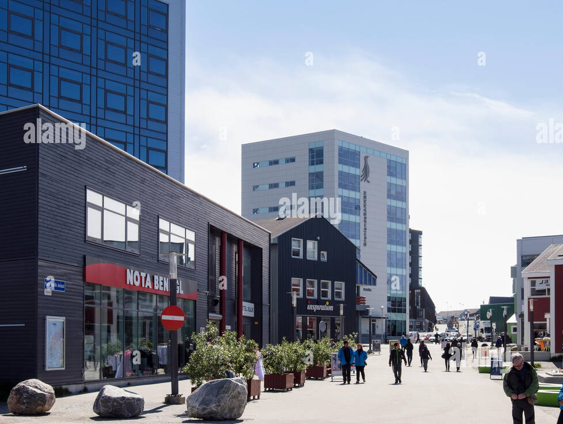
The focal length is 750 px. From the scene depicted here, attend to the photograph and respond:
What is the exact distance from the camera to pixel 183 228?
33.9m

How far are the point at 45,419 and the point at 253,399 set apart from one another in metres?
6.46

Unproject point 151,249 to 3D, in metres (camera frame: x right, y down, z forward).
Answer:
(-5.18, 1.51, 30.11)

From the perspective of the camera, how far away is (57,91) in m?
48.6

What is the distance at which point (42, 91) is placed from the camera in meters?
48.0

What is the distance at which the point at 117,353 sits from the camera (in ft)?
87.9

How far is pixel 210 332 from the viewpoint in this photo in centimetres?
2212

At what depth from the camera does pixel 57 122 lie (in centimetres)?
2318

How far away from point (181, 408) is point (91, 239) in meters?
7.99

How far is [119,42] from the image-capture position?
5324cm

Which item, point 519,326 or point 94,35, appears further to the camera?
point 519,326

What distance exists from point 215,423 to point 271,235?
42578mm

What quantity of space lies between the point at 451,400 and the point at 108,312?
12.0m

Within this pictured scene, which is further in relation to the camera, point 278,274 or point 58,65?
point 278,274

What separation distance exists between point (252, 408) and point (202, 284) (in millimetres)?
17340

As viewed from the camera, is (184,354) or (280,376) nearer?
(280,376)

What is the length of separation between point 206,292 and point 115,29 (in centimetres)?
2459

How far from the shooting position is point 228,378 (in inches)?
673

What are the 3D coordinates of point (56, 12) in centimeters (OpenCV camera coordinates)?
(-1440, -1277, 4904)

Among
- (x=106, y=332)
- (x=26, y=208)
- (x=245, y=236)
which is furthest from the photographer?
(x=245, y=236)

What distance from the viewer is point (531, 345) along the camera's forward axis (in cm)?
2841

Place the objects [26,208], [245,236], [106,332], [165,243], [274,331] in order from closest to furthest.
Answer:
[26,208]
[106,332]
[165,243]
[245,236]
[274,331]

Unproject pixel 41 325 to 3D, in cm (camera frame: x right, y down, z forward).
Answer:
(-691, 327, 2178)
